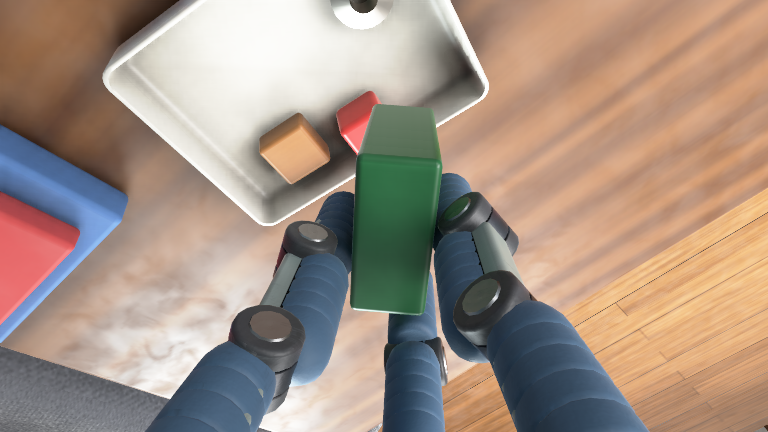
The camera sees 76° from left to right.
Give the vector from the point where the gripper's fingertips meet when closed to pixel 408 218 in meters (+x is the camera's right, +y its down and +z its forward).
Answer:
(0.001, -0.009, -0.038)

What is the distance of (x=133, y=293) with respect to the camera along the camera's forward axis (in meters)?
0.406

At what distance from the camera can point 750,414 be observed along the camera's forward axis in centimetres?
299.5

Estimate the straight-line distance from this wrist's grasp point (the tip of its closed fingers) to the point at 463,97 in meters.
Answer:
0.180

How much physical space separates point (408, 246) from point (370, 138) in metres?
0.031

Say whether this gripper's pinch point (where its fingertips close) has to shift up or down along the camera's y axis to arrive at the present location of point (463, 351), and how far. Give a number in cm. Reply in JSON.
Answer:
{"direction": "down", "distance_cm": 1.7}

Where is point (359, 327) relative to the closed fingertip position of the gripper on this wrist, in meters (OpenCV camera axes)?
(-0.030, 0.102, 0.326)

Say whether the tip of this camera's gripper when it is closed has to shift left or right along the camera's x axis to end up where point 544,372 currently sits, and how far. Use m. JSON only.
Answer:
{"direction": "right", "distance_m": 0.017}

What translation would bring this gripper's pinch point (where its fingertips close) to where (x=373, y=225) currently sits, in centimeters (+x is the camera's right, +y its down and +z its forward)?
(-0.8, -0.7, -3.7)

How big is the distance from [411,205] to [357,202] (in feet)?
0.046

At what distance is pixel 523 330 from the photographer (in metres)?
0.080

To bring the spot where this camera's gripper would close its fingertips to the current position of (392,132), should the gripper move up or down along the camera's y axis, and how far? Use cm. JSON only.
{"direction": "up", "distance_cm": 3.4}

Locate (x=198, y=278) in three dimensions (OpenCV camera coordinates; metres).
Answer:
(-0.155, 0.052, 0.409)

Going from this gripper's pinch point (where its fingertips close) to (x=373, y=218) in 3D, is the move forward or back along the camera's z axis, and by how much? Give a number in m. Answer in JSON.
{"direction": "back", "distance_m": 0.038}

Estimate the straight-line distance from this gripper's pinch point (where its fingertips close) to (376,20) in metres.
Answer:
0.167

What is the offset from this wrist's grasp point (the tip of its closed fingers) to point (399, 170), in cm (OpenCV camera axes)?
(-0.2, -2.1, -4.4)

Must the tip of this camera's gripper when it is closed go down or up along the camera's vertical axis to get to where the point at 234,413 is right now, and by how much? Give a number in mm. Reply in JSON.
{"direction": "down", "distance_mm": 23}

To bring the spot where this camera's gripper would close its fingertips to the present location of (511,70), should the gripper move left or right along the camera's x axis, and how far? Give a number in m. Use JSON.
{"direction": "right", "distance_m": 0.082}

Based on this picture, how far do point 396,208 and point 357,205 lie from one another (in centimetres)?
1.0

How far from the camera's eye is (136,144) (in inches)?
12.70
